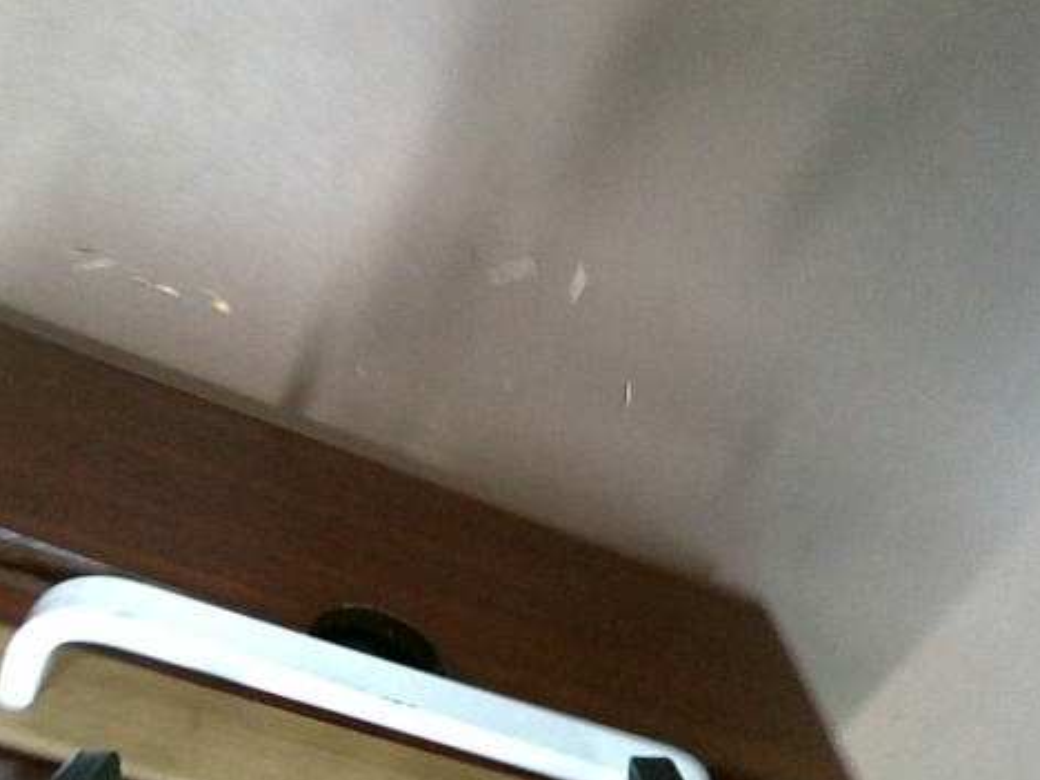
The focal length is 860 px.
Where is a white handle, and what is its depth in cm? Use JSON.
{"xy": [347, 676], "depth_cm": 17.6}
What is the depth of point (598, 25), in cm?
25.7
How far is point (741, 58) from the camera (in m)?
0.262
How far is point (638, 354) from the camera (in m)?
0.308
